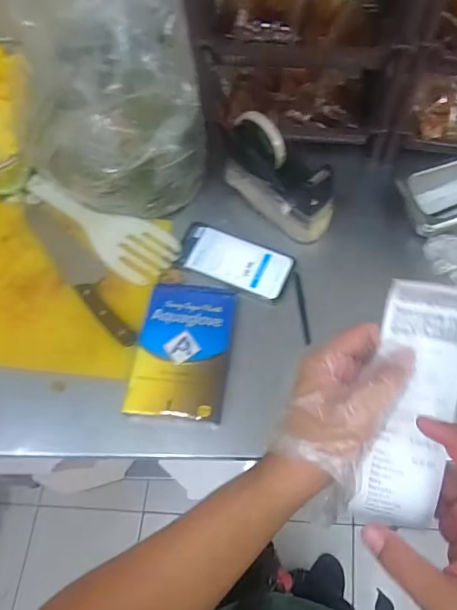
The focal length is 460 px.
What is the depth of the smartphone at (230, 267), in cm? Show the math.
Opposite edges: (181, 240), (287, 281)
Real size across the line of sight ≈ 16.3 cm
Size in pixels = √((287 - 181)² + (281 - 240)²) = 114 px
Depth = focal length · real size / size in pixels = 460 · 16.3 / 114 = 65.8 cm
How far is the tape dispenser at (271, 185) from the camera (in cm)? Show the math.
Opposite edges: (226, 137), (331, 220)
Real size across the line of sight ≈ 19.0 cm
Size in pixels = √((331 - 226)² + (220 - 137)²) = 134 px
Depth = focal length · real size / size in pixels = 460 · 19.0 / 134 = 65.2 cm
